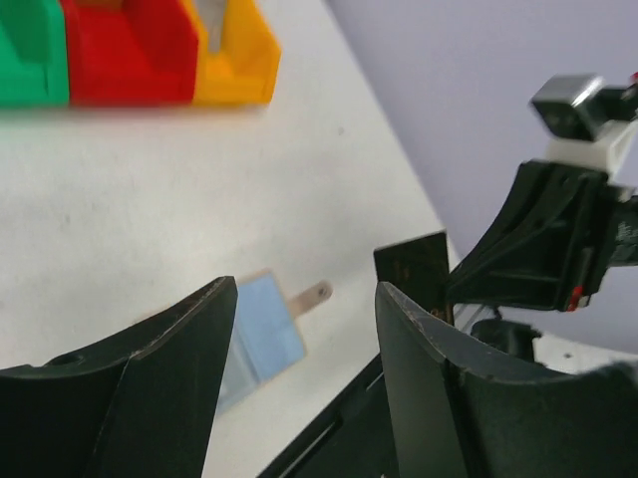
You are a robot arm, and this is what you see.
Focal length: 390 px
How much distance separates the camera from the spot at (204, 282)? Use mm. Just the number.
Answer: 379
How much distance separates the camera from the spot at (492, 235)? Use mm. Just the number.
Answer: 285
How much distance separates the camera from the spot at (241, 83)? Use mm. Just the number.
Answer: 454
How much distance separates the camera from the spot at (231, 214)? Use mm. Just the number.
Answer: 431
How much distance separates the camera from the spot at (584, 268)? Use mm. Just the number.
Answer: 264
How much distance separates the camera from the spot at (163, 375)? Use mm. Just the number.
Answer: 85
